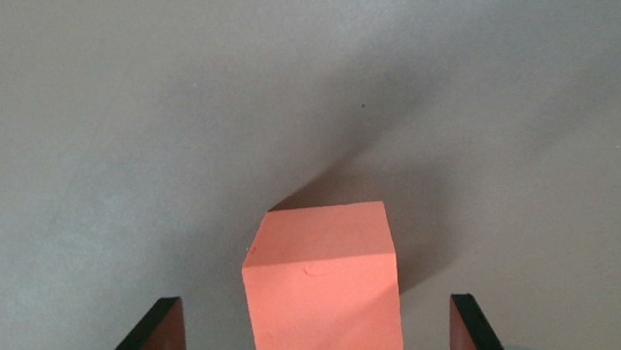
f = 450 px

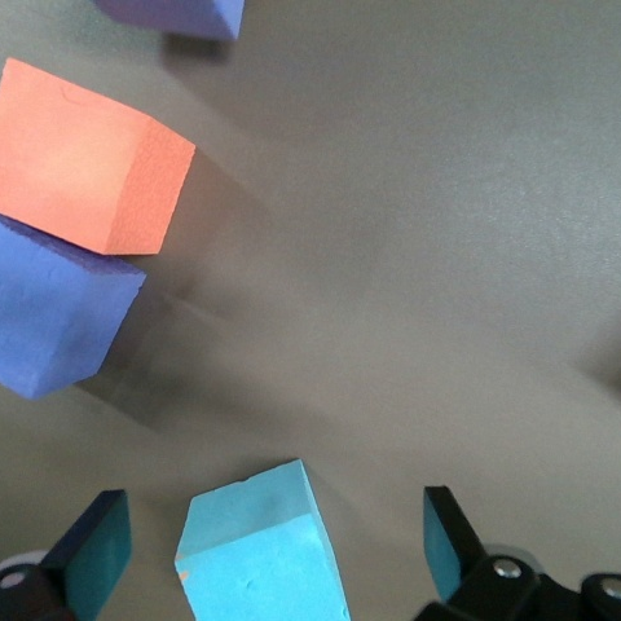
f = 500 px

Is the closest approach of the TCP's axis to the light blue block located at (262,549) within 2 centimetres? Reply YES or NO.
NO
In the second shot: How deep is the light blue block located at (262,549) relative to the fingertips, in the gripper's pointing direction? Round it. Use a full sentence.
The fingertips would draw even with the light blue block located at (262,549) after a forward move of 4 centimetres.
